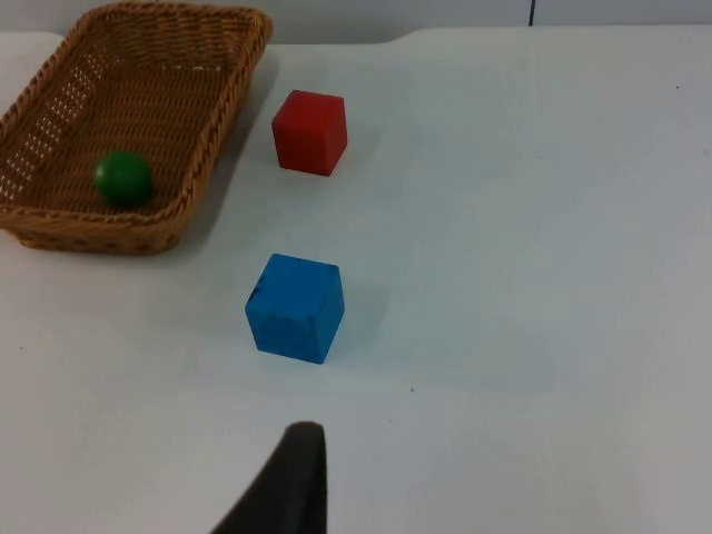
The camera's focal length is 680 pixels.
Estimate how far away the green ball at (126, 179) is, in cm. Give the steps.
Physical size: about 4.4 cm
Endpoints: (94, 179), (152, 179)
Apparent size = 152 - 94 = 58 px
Depth = focal length * physical size / apparent size = 680 * 4.4 / 58 = 51.6 cm
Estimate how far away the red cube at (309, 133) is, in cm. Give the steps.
Physical size: about 6.6 cm
Endpoints: (303, 171), (316, 93)
Apparent size = sqrt((316 - 303)^2 + (171 - 93)^2) = 79 px
Depth = focal length * physical size / apparent size = 680 * 6.6 / 79 = 56.8 cm
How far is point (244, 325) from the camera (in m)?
0.486
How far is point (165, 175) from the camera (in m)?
0.578
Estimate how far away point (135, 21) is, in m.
0.662
